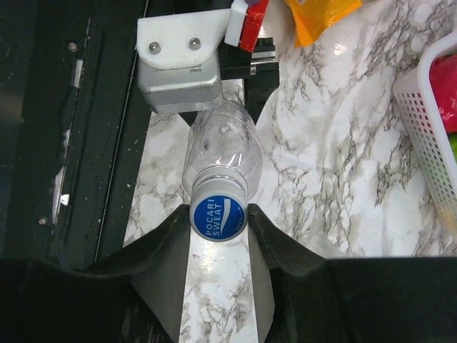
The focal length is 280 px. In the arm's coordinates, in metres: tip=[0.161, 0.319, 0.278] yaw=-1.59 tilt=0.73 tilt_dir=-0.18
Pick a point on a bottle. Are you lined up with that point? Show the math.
Bottle: at (224, 161)
Spot straight below the gripper: (218, 210)
Gap right in the picture ≈ 0.006 m
Gap up in the picture ≈ 0.025 m
Picture right, in the arm's axes = (cos(yaw), sin(yaw)) = (cos(-1.59), sin(-1.59)) = (-0.019, -1.000)
Picture up, in the arm's axes = (-sin(yaw), cos(yaw)) = (1.000, -0.019)
Move = gap right · picture right + gap up · picture up = 0.006 · (-0.019, -1.000) + 0.025 · (1.000, -0.019) = (0.025, -0.006) m
New position = tip + move = (0.161, 0.319) + (0.025, -0.006) = (0.186, 0.313) m
Distance to move = √(0.025² + (-0.006)²) = 0.026 m
Lined up (within 0.02 m)? 0.026 ≥ 0.02, so no
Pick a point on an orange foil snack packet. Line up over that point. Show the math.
Orange foil snack packet: at (315, 16)
Spot straight below the gripper: (218, 210)
Gap right in the picture ≈ 0.138 m
Gap up in the picture ≈ 0.176 m
Picture right, in the arm's axes = (cos(yaw), sin(yaw)) = (cos(-1.59), sin(-1.59)) = (-0.019, -1.000)
Picture up, in the arm's axes = (-sin(yaw), cos(yaw)) = (1.000, -0.019)
Move = gap right · picture right + gap up · picture up = 0.138 · (-0.019, -1.000) + 0.176 · (1.000, -0.019) = (0.173, -0.141) m
New position = tip + move = (0.161, 0.319) + (0.173, -0.141) = (0.334, 0.178) m
Distance to move = √(0.173² + (-0.141)²) = 0.223 m
Lined up to begin with (within 0.02 m)? 0.223 ≥ 0.02, so no
